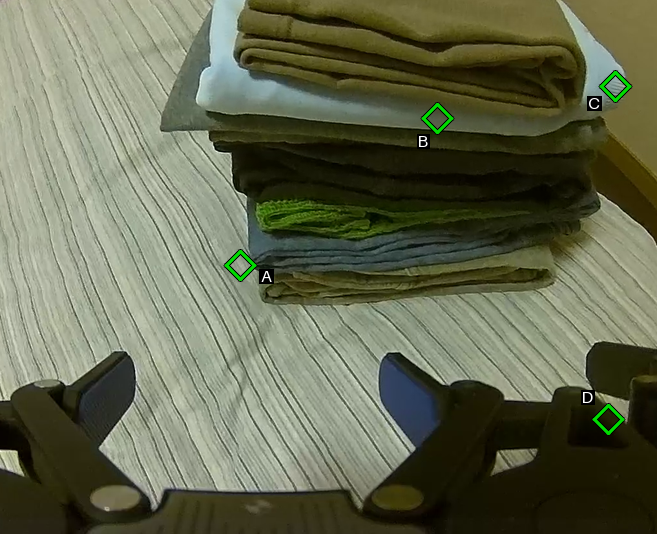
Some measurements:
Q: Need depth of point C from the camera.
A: Close to 24.5cm.
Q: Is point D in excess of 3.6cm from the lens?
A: Yes.
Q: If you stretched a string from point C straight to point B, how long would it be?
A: Estimated: 12.3cm.
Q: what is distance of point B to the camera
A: I'd say 25.3cm.
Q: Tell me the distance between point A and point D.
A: About 41.2cm, straight-line.
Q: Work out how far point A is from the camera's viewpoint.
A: Depth: 46.7cm.
